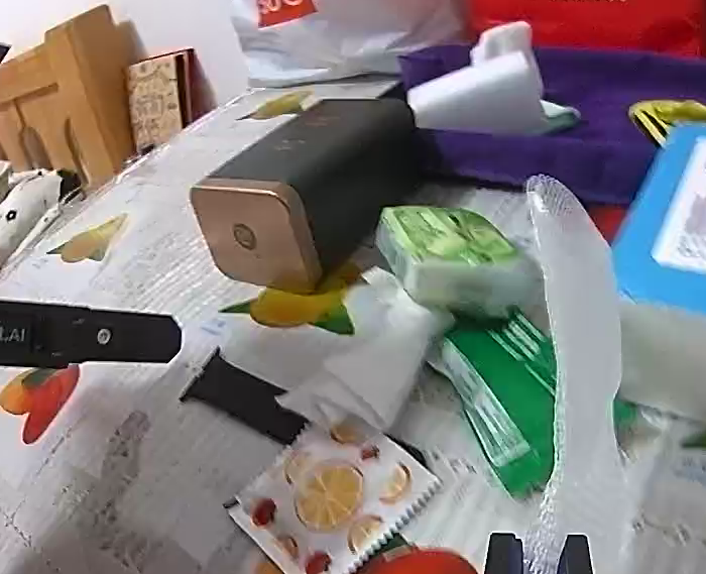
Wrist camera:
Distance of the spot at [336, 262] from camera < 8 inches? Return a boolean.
False
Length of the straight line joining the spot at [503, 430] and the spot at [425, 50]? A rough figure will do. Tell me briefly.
About 17 inches.
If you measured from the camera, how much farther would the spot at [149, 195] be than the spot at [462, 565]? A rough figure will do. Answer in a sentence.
The spot at [149, 195] is 13 inches farther back.
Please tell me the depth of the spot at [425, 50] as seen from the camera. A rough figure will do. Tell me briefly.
About 21 inches.
